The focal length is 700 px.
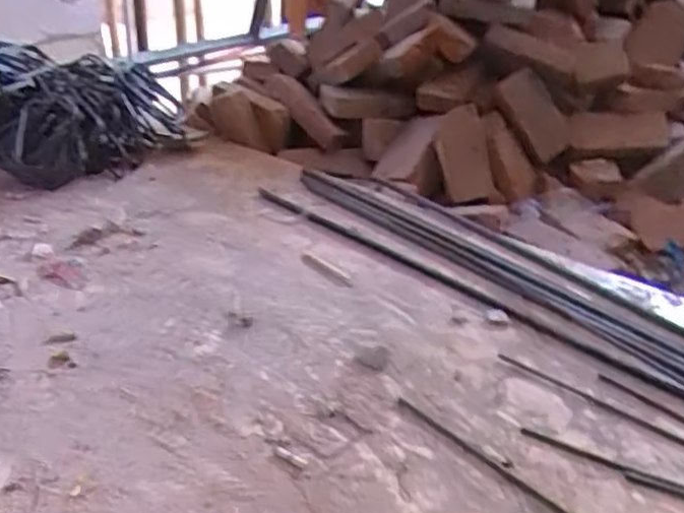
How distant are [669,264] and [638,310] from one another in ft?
1.06

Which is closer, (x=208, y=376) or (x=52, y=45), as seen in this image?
(x=208, y=376)

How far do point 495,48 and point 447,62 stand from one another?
0.09 metres

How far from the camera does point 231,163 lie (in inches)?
51.83

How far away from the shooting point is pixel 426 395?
78.8 centimetres

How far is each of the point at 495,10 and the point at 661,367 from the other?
2.493 ft

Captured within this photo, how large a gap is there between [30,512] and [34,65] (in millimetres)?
880

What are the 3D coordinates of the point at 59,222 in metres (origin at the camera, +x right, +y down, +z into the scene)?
(-0.443, -0.053, 1.070)

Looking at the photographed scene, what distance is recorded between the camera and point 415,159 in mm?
1411

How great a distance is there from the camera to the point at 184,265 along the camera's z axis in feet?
3.28

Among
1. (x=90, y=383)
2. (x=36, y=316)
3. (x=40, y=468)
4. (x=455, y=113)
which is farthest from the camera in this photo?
(x=455, y=113)

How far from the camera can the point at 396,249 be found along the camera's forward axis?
106.6cm

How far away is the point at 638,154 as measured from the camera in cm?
136.6

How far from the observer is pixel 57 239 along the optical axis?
1.04 metres

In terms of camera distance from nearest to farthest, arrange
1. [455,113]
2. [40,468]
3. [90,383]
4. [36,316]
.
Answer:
[40,468] < [90,383] < [36,316] < [455,113]

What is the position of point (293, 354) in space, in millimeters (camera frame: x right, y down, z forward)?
(-60, 119, 848)

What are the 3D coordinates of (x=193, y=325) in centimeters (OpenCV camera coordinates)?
(-19.1, 8.9, 88.4)

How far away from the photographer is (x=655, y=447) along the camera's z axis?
0.72 meters

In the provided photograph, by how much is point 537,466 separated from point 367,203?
1.940 feet

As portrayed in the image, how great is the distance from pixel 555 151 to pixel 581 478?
86.4 centimetres

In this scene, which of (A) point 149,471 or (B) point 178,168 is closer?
(A) point 149,471

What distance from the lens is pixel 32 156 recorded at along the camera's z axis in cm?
116.5

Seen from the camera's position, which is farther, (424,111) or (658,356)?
(424,111)
